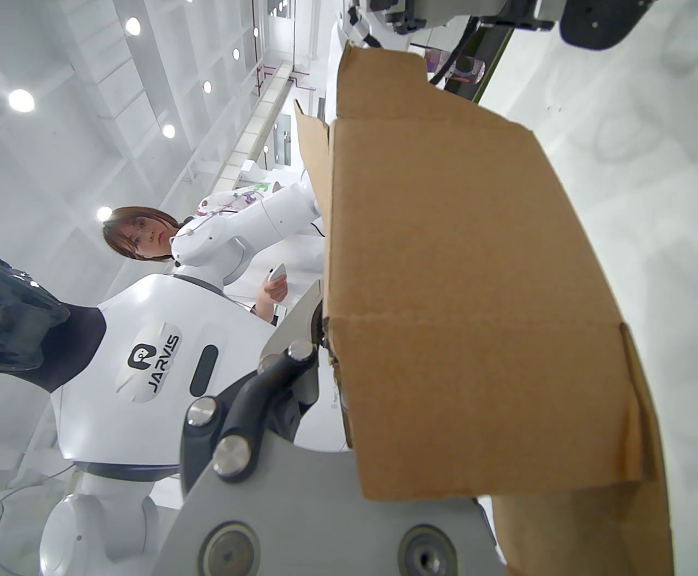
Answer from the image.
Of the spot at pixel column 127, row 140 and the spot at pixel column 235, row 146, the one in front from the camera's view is the spot at pixel column 127, row 140.
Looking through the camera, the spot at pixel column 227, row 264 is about 0.52 m away.
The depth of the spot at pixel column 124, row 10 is 3.28 m.
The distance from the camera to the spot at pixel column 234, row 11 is 4.90 m.
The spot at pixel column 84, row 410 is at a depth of 0.29 m.
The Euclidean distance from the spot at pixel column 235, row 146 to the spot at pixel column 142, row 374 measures 6.81 m.
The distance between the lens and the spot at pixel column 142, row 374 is 0.31 m.
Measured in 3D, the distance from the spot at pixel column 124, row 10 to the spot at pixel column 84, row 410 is 5.79 m.
